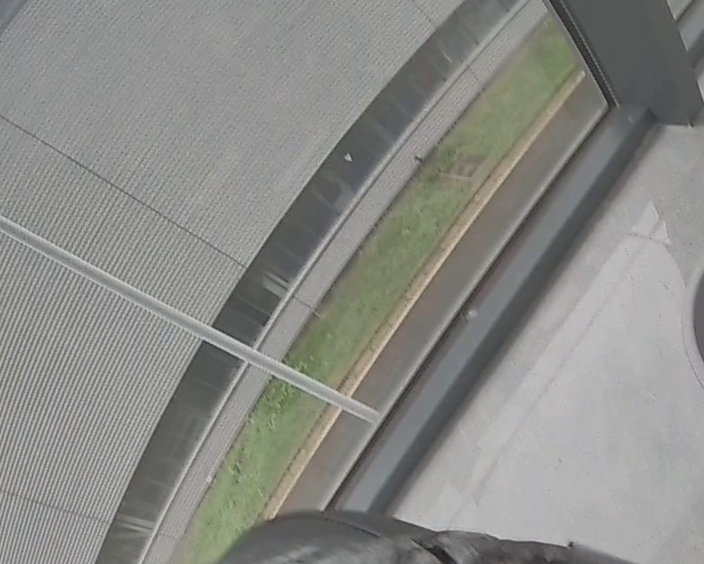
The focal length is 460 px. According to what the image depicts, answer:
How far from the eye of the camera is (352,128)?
0.648 meters

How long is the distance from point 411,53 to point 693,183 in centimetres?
48.1

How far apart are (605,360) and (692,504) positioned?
0.244 m

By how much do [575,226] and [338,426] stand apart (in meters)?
0.529

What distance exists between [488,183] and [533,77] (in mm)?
206

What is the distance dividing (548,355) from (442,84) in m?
0.440

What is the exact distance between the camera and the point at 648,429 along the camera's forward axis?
481mm

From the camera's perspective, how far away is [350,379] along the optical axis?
0.741 meters

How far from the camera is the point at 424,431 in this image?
28.59 inches

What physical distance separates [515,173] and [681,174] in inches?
11.18

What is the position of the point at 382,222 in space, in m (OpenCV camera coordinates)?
(0.043, -0.089, 0.704)

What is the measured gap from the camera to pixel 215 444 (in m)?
0.659

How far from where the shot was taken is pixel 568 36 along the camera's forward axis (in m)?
0.738

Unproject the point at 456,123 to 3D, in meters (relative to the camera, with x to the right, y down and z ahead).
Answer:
(0.151, -0.249, 0.715)

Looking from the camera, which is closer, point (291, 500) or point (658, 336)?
point (658, 336)

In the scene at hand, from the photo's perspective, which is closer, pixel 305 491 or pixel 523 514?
pixel 523 514

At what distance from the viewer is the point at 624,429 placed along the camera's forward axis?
0.506 metres

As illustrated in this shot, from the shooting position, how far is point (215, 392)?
2.114 ft

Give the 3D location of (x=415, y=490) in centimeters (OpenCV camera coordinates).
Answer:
(9.8, 34.3, 71.2)

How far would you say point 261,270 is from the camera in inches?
25.19
